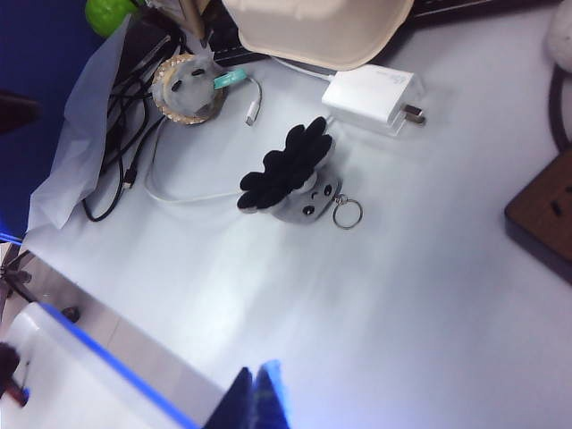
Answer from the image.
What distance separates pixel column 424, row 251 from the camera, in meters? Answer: About 0.284 m.
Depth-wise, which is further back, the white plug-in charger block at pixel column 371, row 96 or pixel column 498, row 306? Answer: The white plug-in charger block at pixel column 371, row 96.
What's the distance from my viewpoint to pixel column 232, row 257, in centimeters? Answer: It's 37.2 cm away.
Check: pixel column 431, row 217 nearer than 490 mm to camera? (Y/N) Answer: Y
